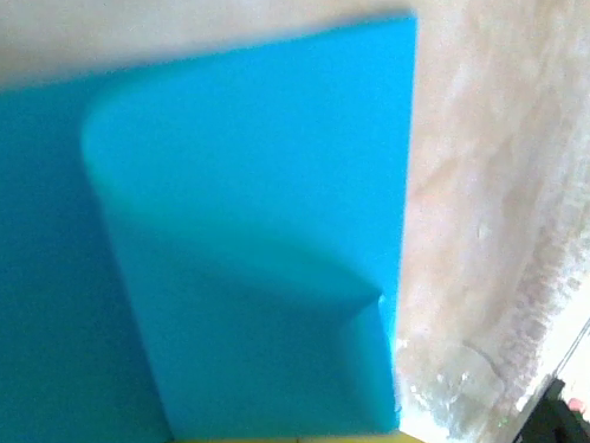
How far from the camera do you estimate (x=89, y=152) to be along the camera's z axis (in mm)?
47

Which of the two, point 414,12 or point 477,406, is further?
point 477,406

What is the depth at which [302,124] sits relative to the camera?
0.221ft

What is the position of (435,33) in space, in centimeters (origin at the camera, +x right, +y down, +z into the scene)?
(2.8, -3.7, 9.3)

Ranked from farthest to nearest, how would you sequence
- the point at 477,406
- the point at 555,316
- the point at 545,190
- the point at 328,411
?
the point at 555,316
the point at 477,406
the point at 545,190
the point at 328,411

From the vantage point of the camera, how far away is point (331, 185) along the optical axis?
2.99 inches

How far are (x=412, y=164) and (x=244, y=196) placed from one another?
0.050m

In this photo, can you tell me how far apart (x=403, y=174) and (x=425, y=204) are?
0.069ft

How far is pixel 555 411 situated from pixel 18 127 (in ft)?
0.663

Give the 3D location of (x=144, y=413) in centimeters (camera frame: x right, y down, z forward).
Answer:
(-2.0, 2.6, 6.1)

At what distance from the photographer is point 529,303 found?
0.237m

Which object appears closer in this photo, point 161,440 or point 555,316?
point 161,440

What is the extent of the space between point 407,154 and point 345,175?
21 mm

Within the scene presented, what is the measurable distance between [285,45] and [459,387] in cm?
16.8

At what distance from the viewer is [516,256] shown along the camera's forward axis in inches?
7.48

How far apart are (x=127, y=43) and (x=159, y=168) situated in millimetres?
13

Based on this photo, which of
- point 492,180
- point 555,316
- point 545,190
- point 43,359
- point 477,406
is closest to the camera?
point 43,359

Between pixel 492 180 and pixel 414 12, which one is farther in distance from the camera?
pixel 492 180

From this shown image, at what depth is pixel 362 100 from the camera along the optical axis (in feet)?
0.250

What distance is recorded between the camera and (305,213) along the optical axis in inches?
2.88

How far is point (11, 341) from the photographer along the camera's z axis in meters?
0.046

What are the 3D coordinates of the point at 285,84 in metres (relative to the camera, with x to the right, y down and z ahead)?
(-0.001, -0.018, 0.064)

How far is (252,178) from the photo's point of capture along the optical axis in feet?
0.208
